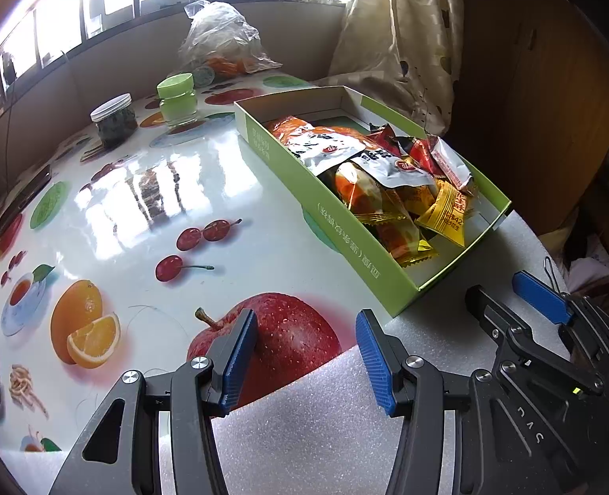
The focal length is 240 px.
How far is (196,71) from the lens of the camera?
1.191ft

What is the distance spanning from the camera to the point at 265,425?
0.09 metres

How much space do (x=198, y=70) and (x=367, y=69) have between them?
474 mm

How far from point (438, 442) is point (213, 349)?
82mm

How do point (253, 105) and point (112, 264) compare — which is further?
point (253, 105)

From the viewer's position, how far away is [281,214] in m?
0.17

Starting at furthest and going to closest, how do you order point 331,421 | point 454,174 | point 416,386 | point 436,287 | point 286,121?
point 286,121 → point 454,174 → point 436,287 → point 331,421 → point 416,386

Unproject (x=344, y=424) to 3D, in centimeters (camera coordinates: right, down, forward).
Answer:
(1.9, 8.2, 9.0)

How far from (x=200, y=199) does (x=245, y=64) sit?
1.236ft

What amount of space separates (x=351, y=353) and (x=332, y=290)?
0.04 metres

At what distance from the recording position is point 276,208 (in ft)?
0.57

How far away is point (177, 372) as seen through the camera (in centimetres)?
6.6

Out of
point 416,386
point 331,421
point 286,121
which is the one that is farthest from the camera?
point 286,121

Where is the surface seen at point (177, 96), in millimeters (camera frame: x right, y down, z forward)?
(-166, -199, 242)

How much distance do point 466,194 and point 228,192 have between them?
0.19 meters

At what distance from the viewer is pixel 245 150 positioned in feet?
0.73

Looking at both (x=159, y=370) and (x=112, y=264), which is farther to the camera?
(x=112, y=264)

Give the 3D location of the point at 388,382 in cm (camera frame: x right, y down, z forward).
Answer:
(2.7, 4.4, 6.7)

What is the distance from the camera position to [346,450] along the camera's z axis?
0.269ft

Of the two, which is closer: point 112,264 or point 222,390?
point 222,390

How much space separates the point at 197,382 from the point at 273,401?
47 mm

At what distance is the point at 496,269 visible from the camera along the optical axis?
0.475ft

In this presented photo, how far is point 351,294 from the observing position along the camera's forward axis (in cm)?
13.7
